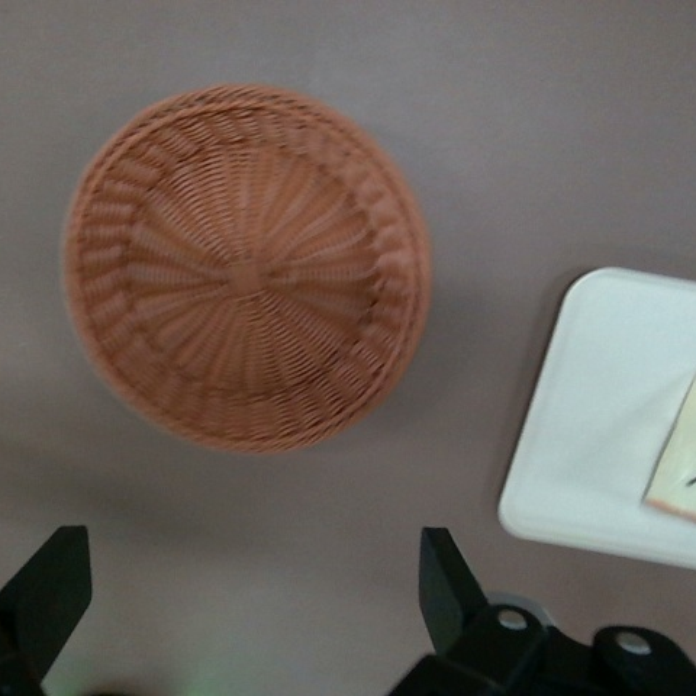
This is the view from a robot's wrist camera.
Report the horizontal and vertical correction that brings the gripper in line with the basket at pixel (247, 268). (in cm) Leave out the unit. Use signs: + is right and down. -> [-3.3, -7.2]
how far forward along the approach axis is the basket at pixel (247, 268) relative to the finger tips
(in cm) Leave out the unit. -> 34.0
